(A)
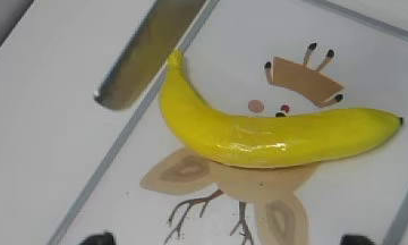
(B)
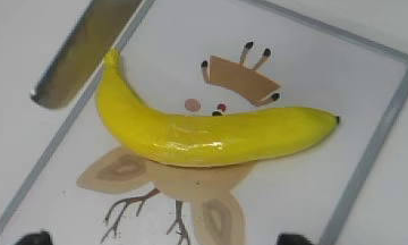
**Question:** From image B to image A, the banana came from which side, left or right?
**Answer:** left

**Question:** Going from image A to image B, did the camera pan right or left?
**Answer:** right

